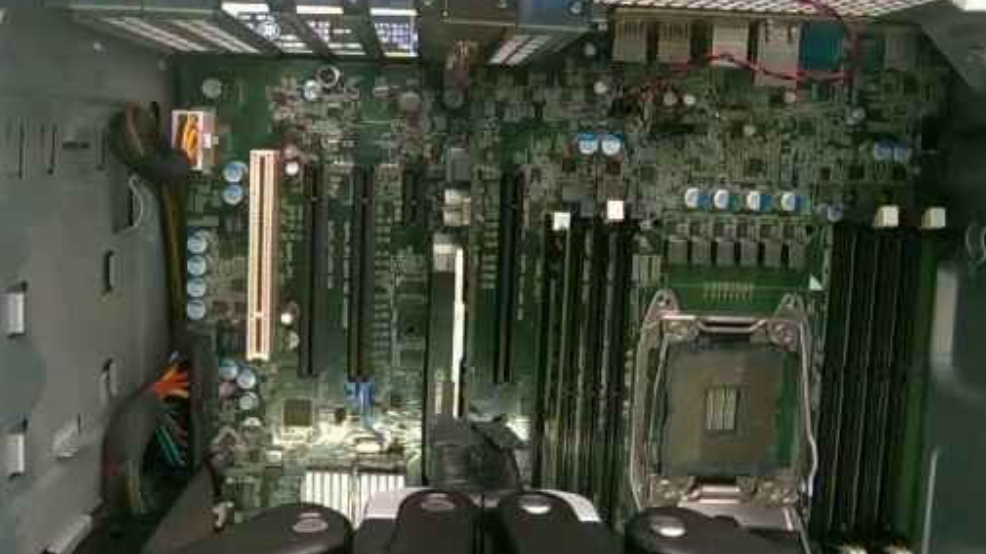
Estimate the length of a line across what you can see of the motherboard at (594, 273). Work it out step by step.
Physical span ≈ 28.0 cm
Edges: (188, 258), (849, 284)
Span in the image = sqrt((849 - 188)^2 + (284 - 258)^2) = 662 px
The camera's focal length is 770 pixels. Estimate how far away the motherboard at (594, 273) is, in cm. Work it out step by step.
Depth = focal length * physical span / span in the image = 770 * 28.0 / 662 = 32.6 cm
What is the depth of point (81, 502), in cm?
24.5
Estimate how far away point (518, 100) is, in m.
0.32
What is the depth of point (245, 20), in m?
0.23
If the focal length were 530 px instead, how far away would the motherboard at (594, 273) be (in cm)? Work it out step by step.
Depth = focal length * physical span / span in the image = 530 * 28.0 / 662 = 22.4 cm
